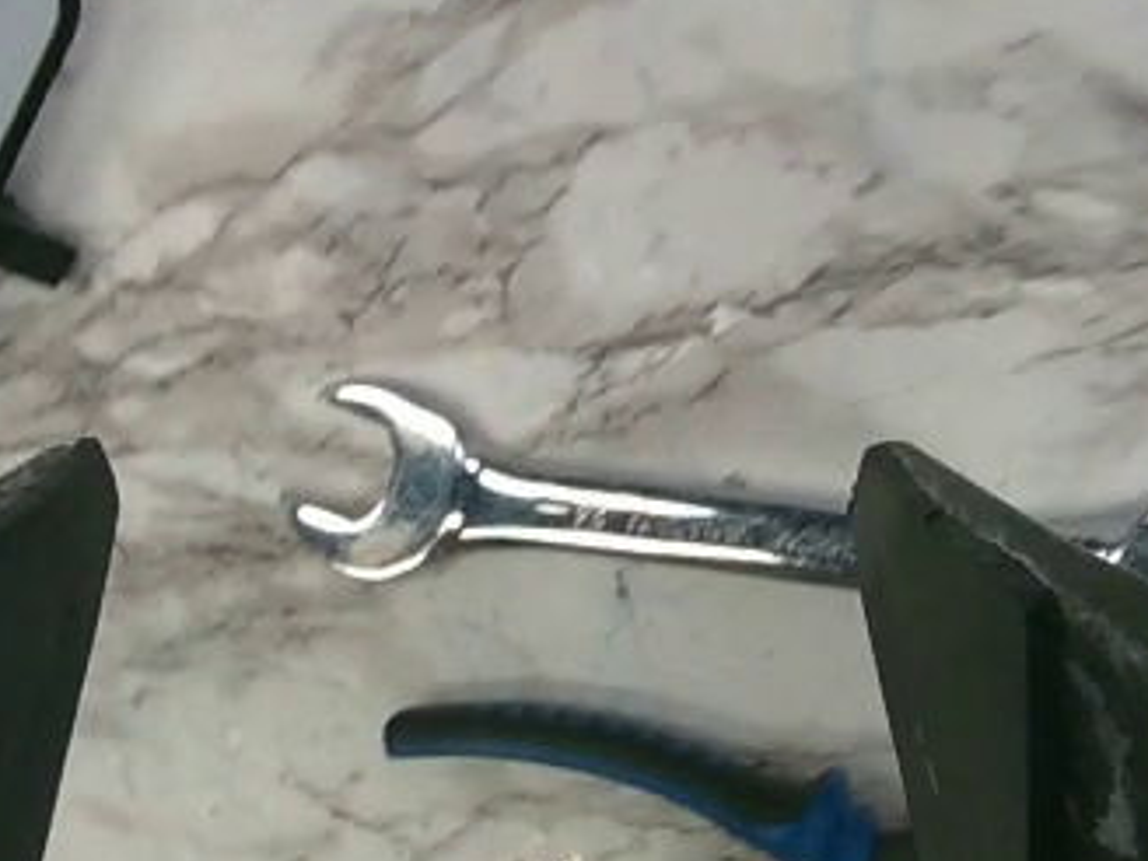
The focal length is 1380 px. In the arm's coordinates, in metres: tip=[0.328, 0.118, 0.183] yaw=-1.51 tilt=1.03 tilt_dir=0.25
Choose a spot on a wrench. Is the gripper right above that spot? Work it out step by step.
Wrench: at (456, 498)
Where the gripper would land: (742, 480)
Offset right in the image ≈ -0.066 m
Offset up in the image ≈ -0.004 m
Image right, in the arm's axes = (cos(yaw), sin(yaw)) = (cos(-1.51), sin(-1.51)) = (0.061, -0.998)
Image up, in the arm's axes = (-sin(yaw), cos(yaw)) = (0.998, 0.061)
Move = offset right × image right + offset up × image up = -0.066 × (0.061, -0.998) + (-0.004) × (0.998, 0.061) = (-0.008, 0.066) m
Target = tip + move = (0.328, 0.118) + (-0.008, 0.066) = (0.320, 0.184) m
Distance to move = √((-0.008)² + 0.066²) = 0.066 m
Lined up (within 0.02 m)? 0.066 ≥ 0.02, so no
